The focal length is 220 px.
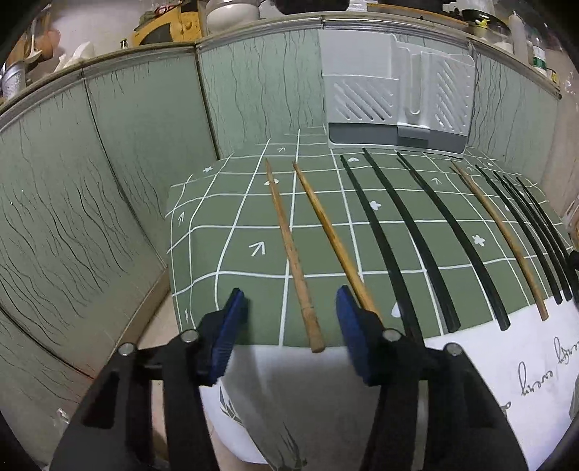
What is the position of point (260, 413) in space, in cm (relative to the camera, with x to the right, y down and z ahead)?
(-1.4, 8.6, 8.6)

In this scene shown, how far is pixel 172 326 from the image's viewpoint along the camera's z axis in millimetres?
604

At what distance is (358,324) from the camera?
0.08 meters

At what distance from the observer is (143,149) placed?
49.1cm

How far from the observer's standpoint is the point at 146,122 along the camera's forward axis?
18.39 inches

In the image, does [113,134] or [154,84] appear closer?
[113,134]

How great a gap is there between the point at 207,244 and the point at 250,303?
6.9cm

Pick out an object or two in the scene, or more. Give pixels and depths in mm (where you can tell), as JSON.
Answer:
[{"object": "green checked tablecloth", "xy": [216, 253], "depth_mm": 163}, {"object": "white printed cloth", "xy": [507, 362]}]

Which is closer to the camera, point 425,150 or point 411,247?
point 411,247

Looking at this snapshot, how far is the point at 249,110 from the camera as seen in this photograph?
26.09 inches

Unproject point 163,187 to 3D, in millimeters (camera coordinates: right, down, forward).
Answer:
(-389, -163, 599)

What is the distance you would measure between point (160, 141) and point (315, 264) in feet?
2.11

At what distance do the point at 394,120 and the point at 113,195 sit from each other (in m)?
0.62

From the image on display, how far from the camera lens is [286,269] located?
148mm

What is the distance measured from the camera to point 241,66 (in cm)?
55.1

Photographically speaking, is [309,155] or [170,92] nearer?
[309,155]

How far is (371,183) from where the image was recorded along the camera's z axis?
0.22 metres

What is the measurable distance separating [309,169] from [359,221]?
0.354 feet
